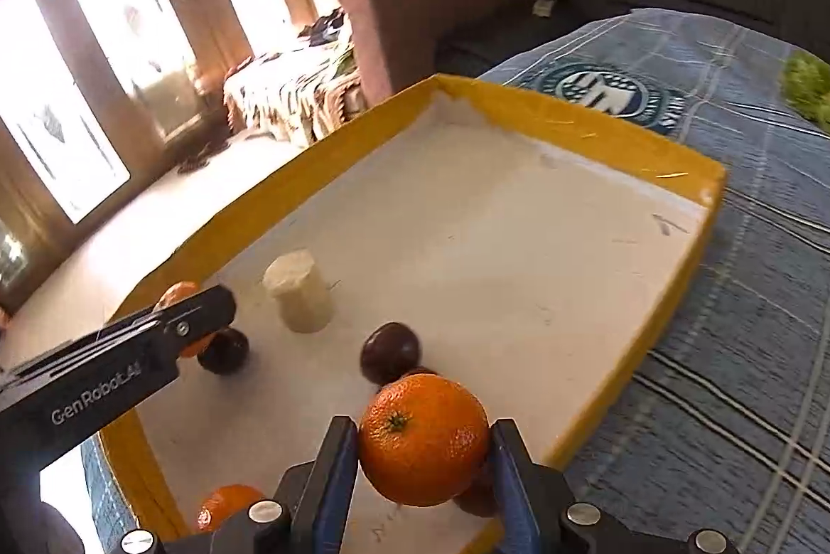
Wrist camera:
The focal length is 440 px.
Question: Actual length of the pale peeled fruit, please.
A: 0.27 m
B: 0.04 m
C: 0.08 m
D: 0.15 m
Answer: B

